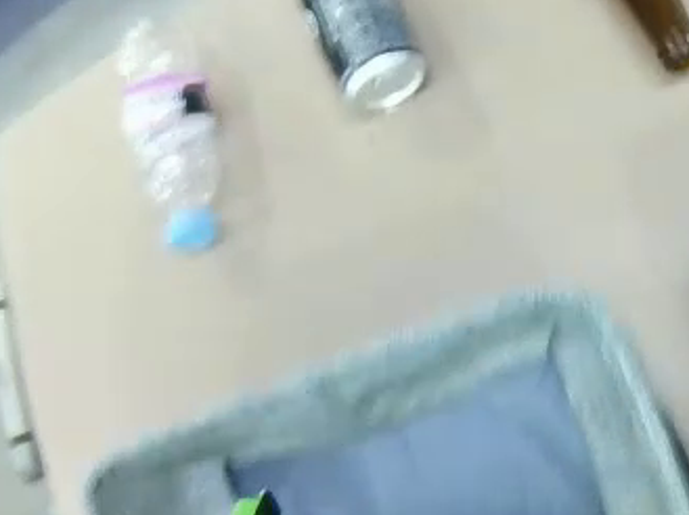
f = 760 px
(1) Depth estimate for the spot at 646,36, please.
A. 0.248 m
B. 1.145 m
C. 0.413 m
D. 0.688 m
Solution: C.
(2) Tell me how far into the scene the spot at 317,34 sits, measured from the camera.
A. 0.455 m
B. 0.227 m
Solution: A.
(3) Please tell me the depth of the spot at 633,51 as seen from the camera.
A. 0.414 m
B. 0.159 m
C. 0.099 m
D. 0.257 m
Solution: A.
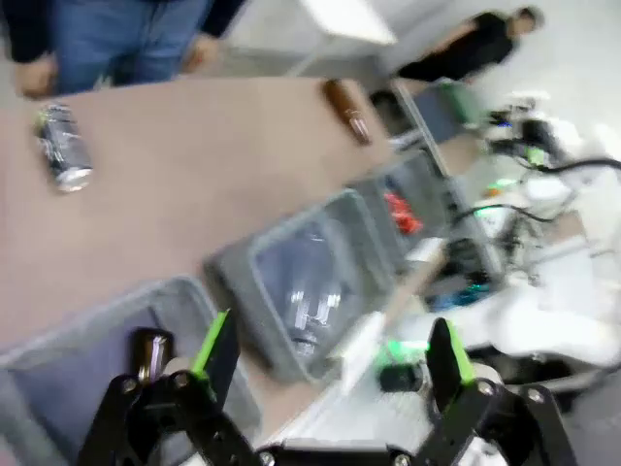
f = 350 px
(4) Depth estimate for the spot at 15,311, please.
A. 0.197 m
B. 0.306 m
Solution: B.
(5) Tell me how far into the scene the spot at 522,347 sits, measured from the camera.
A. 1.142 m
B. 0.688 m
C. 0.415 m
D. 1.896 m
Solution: B.
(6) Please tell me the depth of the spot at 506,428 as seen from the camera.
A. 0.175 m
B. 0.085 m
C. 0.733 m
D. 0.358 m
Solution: B.
